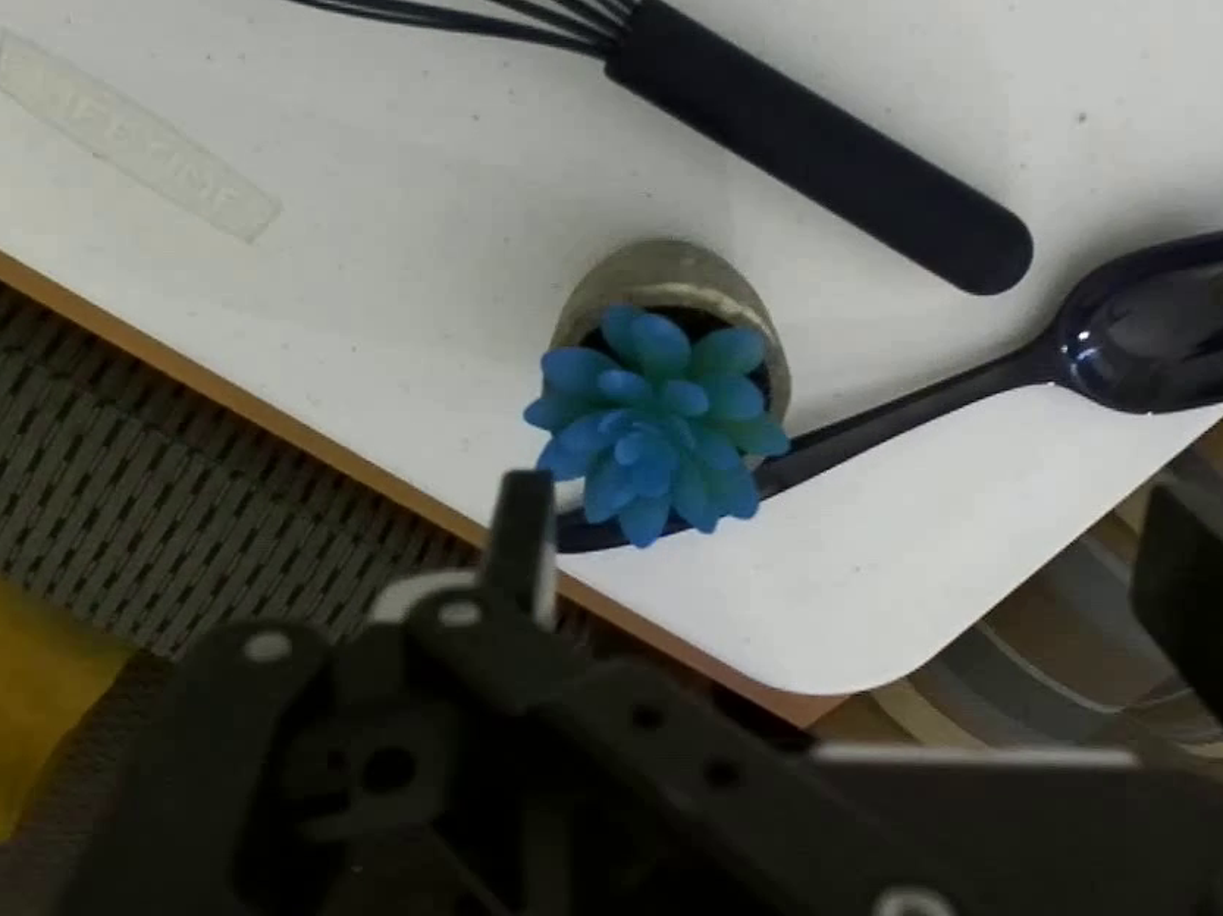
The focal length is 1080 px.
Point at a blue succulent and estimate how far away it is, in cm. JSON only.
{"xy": [652, 407], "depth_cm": 25.3}
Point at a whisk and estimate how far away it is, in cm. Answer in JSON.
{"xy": [679, 66], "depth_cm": 25.7}
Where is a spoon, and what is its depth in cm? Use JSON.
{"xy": [1220, 316], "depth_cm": 28.9}
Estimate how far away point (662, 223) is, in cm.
30.0
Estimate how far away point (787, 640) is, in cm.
37.9
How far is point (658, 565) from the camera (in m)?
0.363
